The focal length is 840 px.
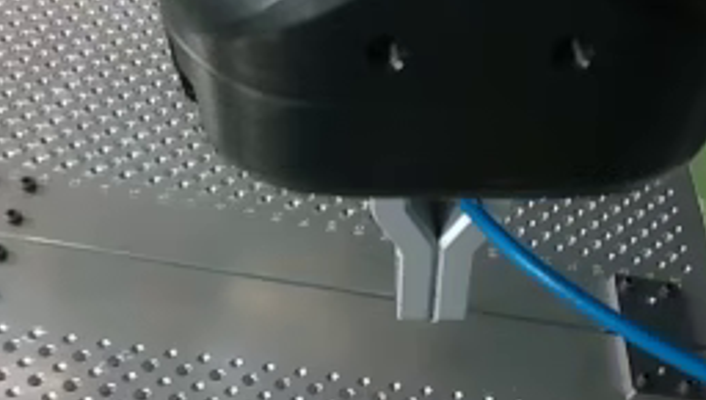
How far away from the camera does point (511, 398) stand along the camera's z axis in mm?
525

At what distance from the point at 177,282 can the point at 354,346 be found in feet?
0.40

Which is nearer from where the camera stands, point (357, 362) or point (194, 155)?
point (357, 362)

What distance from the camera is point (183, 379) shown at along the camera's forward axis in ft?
1.63

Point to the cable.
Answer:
(660, 348)

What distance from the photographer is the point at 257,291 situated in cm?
55.0

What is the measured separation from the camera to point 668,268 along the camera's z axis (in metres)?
0.62

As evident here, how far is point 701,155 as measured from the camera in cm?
72.1

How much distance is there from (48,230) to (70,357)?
9.9cm

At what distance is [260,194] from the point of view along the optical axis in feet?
2.00

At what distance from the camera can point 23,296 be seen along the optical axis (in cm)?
51.8

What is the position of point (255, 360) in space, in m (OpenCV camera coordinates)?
(-0.061, 0.099, 0.514)

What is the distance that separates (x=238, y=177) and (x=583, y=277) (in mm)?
261

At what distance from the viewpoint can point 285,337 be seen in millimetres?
529

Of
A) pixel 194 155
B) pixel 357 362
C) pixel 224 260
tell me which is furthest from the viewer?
pixel 194 155

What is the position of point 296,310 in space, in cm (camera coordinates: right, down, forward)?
(-3.7, 7.2, 54.4)

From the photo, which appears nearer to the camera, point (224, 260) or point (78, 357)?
point (78, 357)

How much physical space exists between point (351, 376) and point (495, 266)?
5.74 inches
